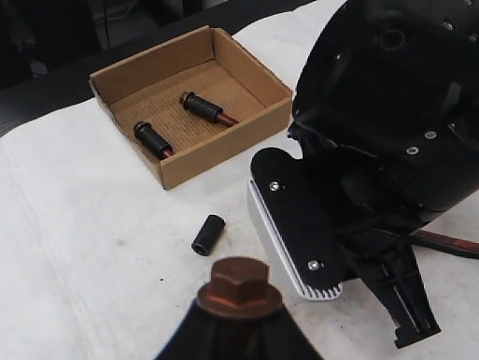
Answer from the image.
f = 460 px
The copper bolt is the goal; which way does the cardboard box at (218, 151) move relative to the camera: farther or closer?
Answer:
Closer
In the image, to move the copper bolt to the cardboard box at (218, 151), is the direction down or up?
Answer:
Up
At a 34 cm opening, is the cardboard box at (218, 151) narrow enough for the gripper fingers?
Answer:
Yes
